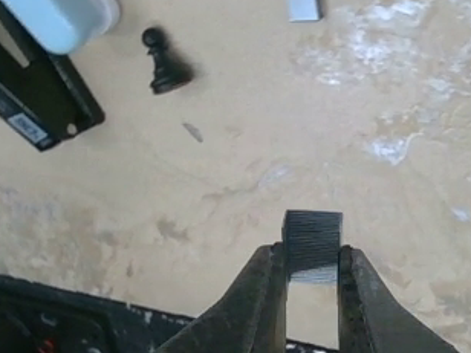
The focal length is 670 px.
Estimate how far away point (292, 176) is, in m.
0.353
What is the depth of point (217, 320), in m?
0.100
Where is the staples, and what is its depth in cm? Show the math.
Pixel: (311, 236)
Edges: (309, 283), (312, 211)
Size in the image = sqrt((312 - 309)**2 + (283 - 211)**2) = 72 px
Physical size ~ 1.7 cm
Distance = focal length * physical size / size in the image = 670 * 1.7 / 72 = 15.8 cm
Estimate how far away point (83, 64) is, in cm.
37.4
